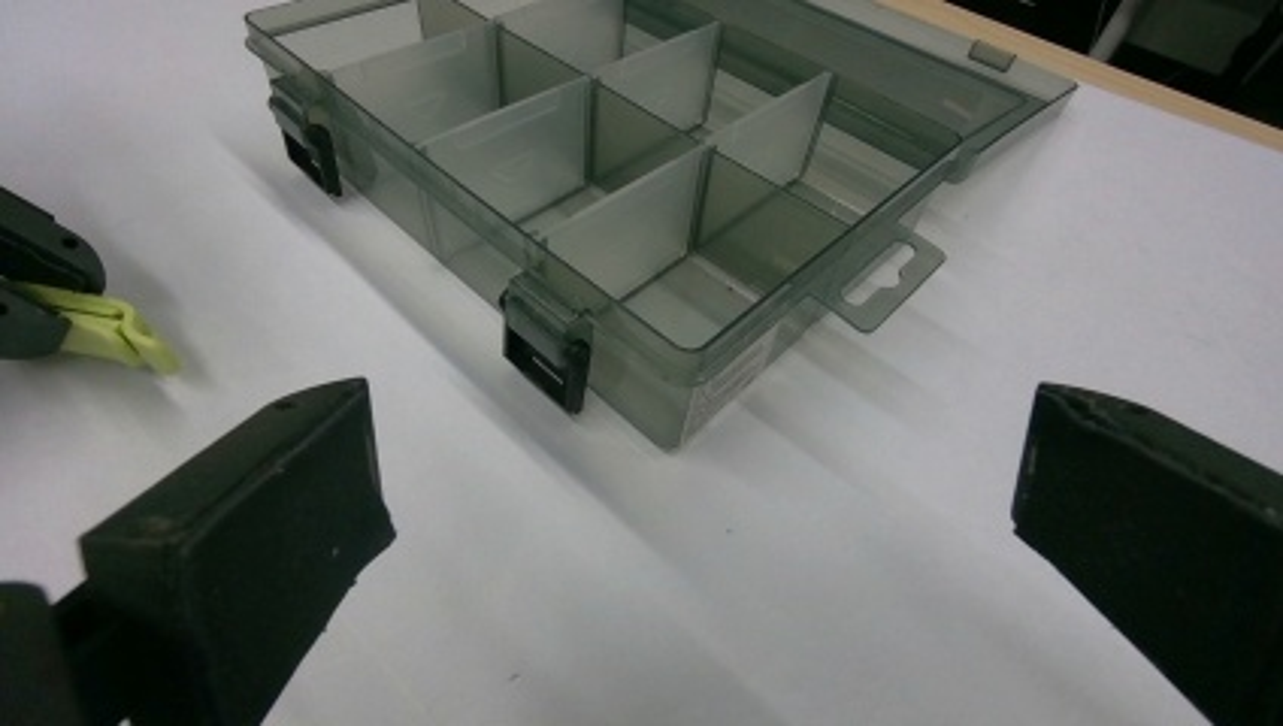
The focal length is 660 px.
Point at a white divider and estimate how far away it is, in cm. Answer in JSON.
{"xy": [661, 77], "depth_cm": 23.0}
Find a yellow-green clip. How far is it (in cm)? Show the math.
Pixel: (110, 334)
Edges: (94, 354), (107, 298)
Size in the image = √((107 − 94)² + (354 − 298)²) = 57 px
Real size ≈ 1.4 cm
Depth = focal length × real size / size in the image = 660 × 1.4 / 57 = 16.2 cm
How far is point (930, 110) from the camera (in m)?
0.29
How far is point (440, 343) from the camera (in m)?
0.19
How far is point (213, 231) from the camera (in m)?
0.21
